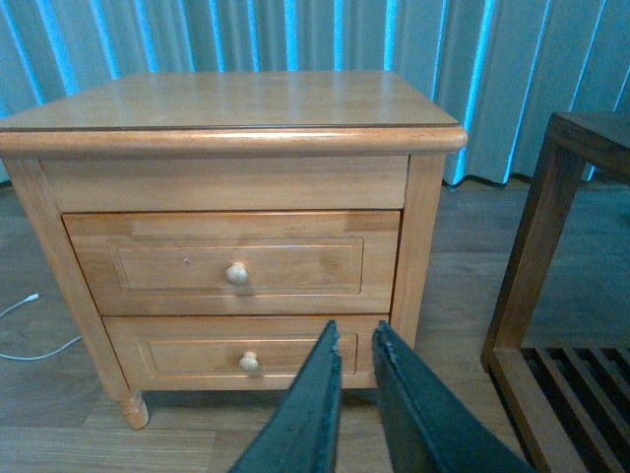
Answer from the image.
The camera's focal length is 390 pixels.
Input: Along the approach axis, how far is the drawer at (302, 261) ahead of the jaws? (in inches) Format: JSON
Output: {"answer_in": 12.5}
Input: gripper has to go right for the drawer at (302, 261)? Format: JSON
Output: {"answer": false}
